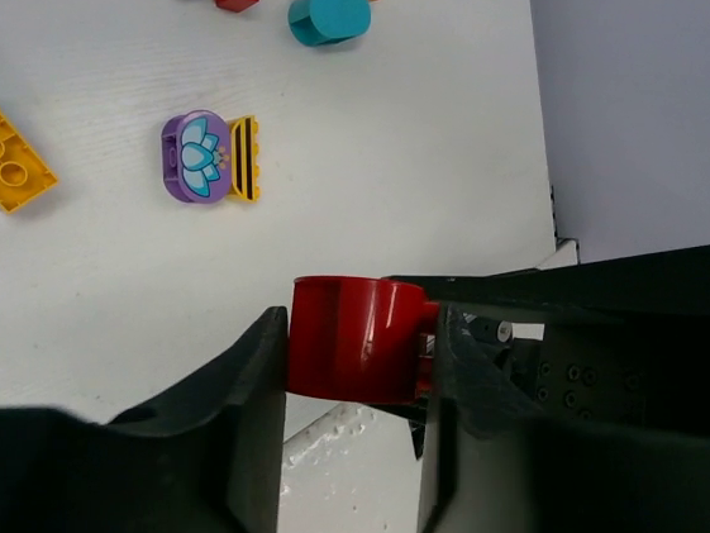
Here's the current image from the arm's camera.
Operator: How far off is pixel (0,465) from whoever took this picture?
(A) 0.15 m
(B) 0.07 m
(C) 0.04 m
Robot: (C)
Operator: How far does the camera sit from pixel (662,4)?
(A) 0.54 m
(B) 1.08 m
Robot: (A)
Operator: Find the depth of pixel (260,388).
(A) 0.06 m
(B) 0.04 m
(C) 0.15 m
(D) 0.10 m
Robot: (D)
